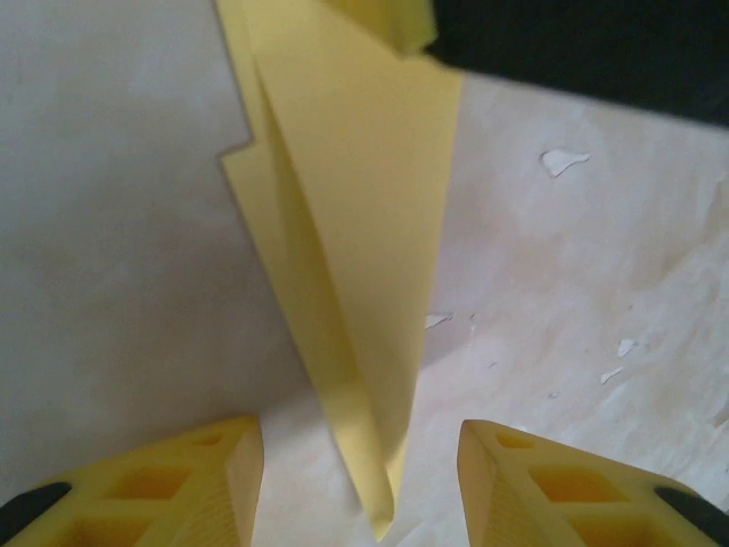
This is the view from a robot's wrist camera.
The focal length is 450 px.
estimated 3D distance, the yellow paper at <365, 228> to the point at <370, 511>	74 mm
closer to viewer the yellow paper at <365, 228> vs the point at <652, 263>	the yellow paper at <365, 228>
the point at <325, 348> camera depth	97 mm
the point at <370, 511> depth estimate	115 mm
